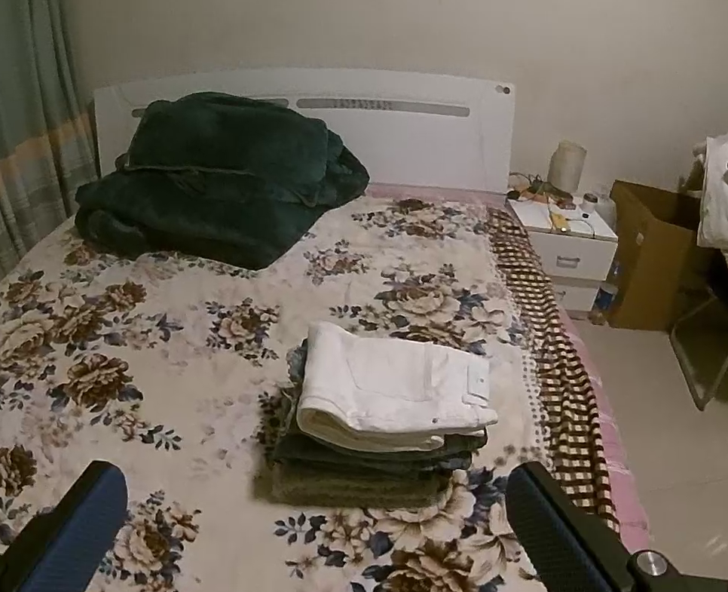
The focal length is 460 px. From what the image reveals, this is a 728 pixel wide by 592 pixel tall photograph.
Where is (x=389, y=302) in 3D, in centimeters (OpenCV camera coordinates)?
(6.6, 1.5, 118.8)

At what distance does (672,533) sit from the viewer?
1.118 meters

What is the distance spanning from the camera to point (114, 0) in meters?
1.444

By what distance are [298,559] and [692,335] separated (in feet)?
7.222

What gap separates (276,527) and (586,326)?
174.6 centimetres

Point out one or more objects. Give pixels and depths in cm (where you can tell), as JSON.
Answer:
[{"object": "headboard", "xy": [424, 118], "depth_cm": 174.4}, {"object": "cardboard box", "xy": [649, 255], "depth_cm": 171.0}, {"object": "chair", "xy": [723, 356]}, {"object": "bed", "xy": [24, 390], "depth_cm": 81.5}]

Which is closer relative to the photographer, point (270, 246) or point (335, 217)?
point (270, 246)

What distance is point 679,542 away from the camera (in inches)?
42.84

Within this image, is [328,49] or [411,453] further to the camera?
[328,49]

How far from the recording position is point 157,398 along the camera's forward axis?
0.855 m

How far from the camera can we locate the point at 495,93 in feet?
5.620

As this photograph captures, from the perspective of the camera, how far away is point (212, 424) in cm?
82.0

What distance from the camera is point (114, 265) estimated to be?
1.229 m

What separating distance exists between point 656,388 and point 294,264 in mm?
1570

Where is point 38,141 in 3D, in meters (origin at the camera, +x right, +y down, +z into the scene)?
(-1.264, -0.646, 1.411)

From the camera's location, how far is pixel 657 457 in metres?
1.377

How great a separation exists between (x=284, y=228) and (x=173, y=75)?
965 millimetres

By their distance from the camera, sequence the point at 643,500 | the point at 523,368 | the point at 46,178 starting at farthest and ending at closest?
the point at 46,178 → the point at 643,500 → the point at 523,368
